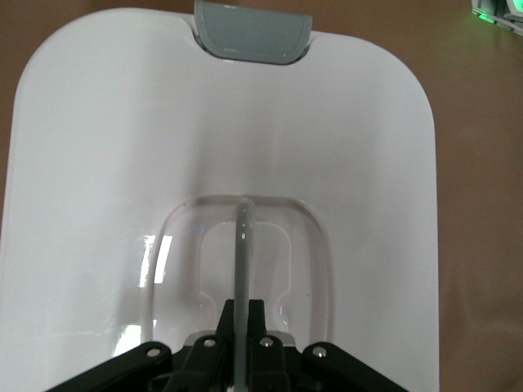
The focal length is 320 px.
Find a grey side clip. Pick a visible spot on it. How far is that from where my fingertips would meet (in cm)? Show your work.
Where the fingertips would meet: pixel (244, 319), depth ≈ 16.4 cm
Grey side clip: pixel (234, 33), depth ≈ 18.9 cm
Ahead = object depth - fingertip depth = 18.9 - 16.4 = 2.5 cm
Right of the fingertips ≈ -0.7 cm
Down from the fingertips ≈ -16.2 cm
Distance = sqrt(ahead^2 + right^2 + down^2) = sqrt(2.5^2 + (-0.7)^2 + (-16.2)^2) = 16.4 cm
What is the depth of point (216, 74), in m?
0.19
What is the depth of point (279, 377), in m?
0.09
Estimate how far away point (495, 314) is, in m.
0.52
